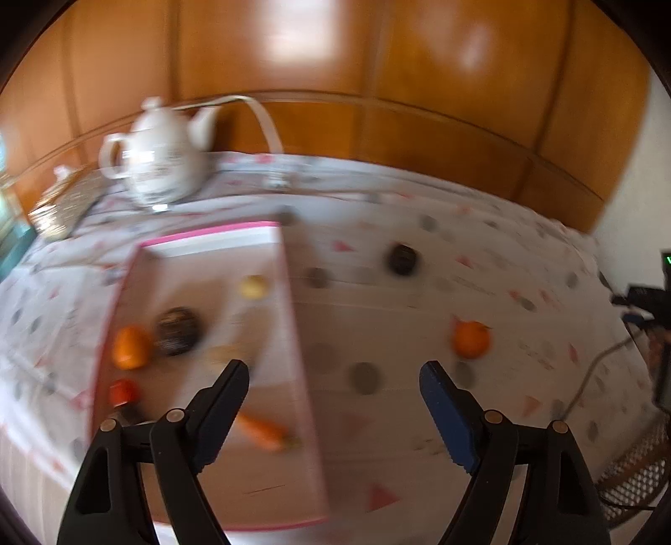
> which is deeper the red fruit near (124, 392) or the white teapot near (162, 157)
white teapot
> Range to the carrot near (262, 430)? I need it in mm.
160
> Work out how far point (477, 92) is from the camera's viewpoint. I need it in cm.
31.1
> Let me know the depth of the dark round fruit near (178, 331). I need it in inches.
7.5
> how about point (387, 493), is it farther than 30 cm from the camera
no
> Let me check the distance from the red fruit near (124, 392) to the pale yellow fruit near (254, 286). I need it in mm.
158
